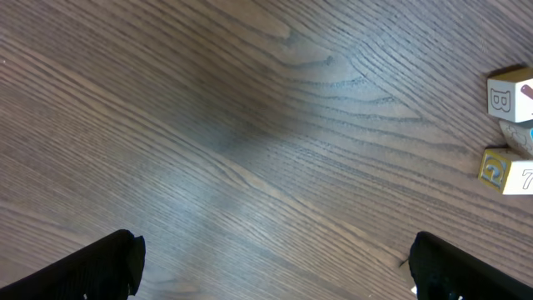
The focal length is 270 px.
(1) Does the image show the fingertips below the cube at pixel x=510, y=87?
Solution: Yes.
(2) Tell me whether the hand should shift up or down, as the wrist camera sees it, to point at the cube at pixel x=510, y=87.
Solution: Up.
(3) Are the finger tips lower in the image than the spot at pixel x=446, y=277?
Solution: No.
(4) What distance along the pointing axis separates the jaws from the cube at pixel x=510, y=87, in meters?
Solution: 0.124 meters.
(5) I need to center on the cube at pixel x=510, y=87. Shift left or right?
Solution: Right.
